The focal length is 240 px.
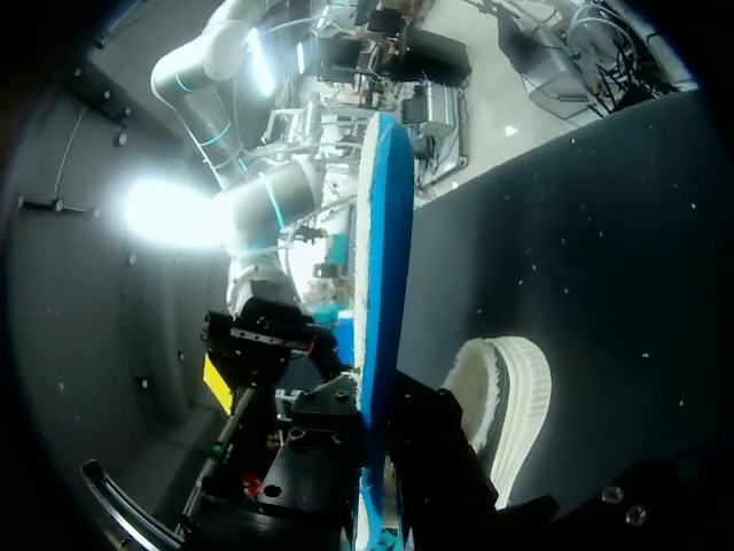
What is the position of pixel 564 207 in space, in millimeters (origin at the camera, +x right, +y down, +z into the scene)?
(131, -52, 122)

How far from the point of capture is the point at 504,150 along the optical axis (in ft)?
3.54

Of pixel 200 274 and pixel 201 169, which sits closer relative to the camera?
pixel 201 169

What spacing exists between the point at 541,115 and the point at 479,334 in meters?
1.19

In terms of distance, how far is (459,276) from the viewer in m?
0.28

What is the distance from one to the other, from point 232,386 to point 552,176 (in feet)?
0.84

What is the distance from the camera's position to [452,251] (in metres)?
0.29

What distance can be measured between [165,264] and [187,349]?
1.36 m

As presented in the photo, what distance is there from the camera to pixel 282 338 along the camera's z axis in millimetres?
221

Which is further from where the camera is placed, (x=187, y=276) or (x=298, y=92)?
(x=298, y=92)

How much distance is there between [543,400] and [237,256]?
1.326ft

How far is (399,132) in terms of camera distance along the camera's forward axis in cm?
6.1

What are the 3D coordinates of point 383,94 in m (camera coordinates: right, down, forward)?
(0.159, -3.160, 3.180)

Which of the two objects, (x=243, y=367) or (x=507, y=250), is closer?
(x=507, y=250)

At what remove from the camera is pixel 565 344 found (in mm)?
119

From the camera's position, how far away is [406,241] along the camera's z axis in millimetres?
66

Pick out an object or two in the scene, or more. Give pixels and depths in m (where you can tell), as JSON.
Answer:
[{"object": "insole", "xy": [375, 277]}, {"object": "shoe", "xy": [505, 396], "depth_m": 0.125}]

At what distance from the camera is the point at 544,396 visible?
0.12m
